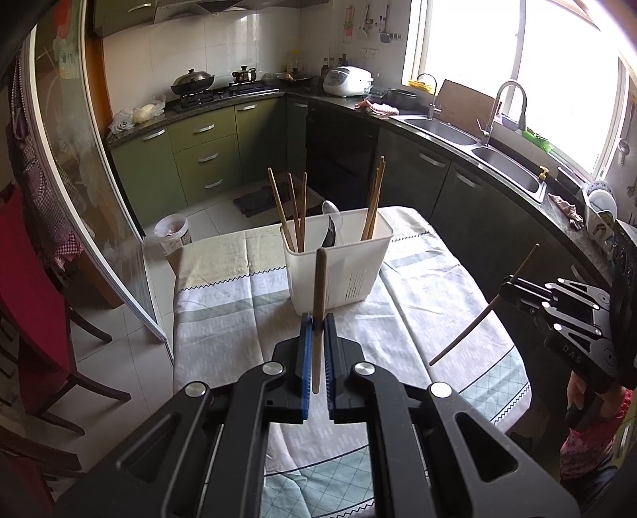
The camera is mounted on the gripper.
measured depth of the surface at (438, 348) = 36.1cm
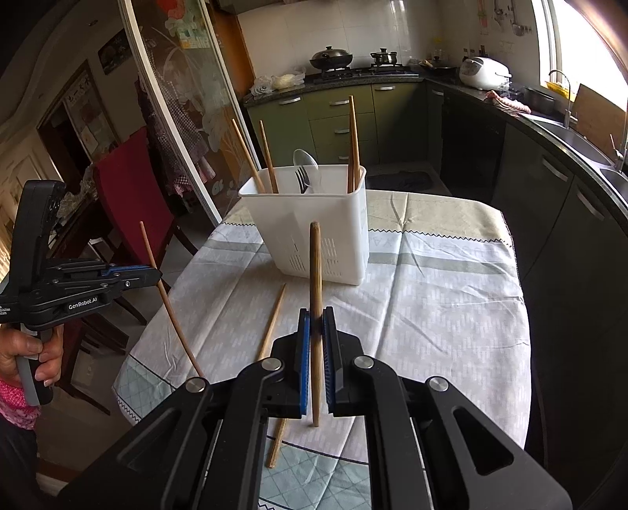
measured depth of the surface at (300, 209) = 25.3cm
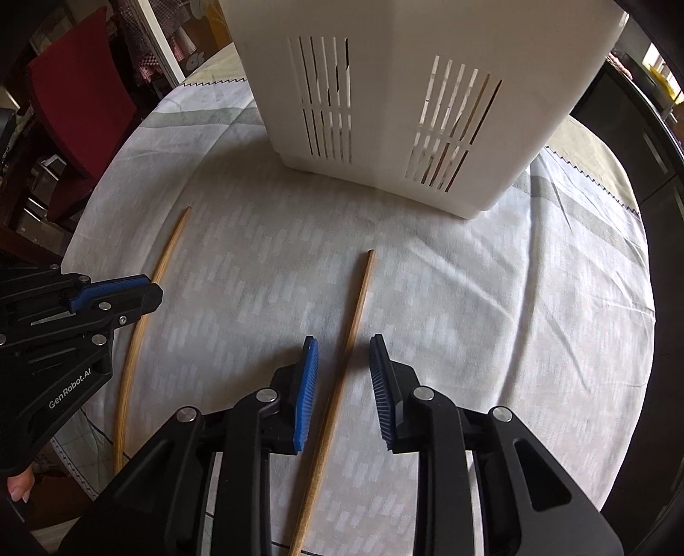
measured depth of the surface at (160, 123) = 18.9cm
